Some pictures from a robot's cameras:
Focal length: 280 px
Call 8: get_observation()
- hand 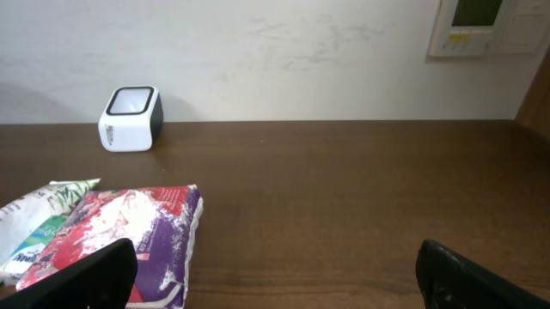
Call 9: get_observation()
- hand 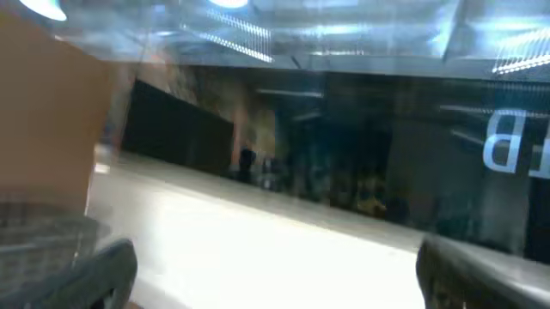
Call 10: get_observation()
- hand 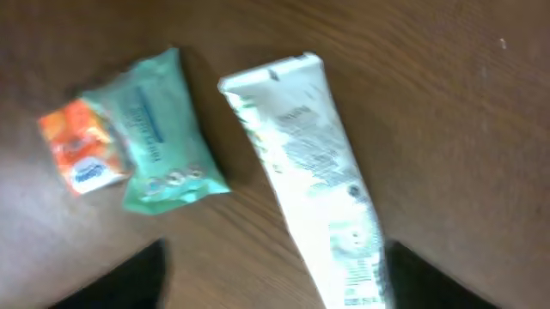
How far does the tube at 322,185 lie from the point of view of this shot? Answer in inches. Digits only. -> 7.6
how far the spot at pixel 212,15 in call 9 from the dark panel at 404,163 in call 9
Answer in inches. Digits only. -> 21.9
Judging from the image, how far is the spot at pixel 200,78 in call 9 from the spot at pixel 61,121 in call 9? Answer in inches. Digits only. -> 18.3
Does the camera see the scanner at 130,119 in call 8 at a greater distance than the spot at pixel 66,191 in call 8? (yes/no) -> yes
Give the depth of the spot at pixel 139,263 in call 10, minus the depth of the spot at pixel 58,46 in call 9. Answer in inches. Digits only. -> -29.9
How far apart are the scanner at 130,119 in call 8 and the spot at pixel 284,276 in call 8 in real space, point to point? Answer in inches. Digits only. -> 15.0
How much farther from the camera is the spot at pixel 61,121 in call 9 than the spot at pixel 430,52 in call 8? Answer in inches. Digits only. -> 12.6
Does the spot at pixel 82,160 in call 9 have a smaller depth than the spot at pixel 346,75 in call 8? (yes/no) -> no
